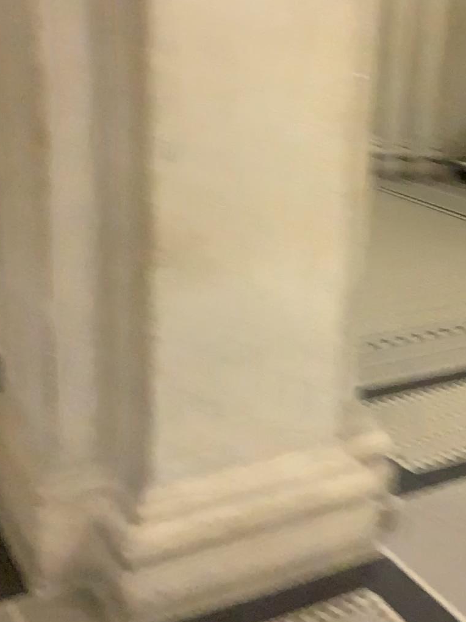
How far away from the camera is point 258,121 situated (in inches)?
85.9

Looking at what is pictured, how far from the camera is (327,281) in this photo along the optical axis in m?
2.39

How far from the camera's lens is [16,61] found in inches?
83.5

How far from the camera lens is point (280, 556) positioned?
96.2 inches

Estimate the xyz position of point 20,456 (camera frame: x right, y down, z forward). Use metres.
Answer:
(-0.54, 0.37, 2.56)

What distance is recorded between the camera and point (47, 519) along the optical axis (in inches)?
96.9

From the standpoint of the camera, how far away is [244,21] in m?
2.09

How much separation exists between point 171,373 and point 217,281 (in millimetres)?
236

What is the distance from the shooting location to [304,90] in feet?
7.22

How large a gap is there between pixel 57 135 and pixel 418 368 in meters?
2.06

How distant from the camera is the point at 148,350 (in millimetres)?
2271

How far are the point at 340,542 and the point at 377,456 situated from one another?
1.15 feet

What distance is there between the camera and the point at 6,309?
237 cm

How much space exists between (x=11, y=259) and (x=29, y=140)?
11.2 inches

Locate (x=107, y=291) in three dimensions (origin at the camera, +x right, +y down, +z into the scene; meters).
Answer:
(-0.30, -0.05, 2.38)

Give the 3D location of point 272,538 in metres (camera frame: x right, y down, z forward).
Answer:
(0.10, 0.56, 2.44)
